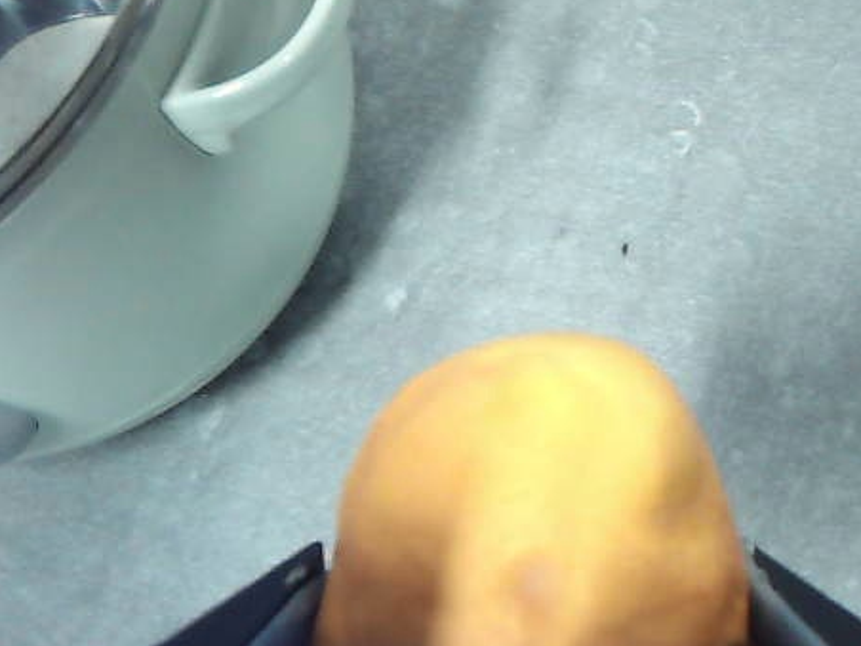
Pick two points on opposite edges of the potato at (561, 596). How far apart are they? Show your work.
Actual size: about 5.5 cm
Opposite edges: (324, 596), (749, 596)
Size in pixels = 749 - 324 = 425 px
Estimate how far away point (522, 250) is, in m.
0.319
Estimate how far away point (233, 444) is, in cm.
31.7
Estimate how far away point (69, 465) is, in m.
0.324
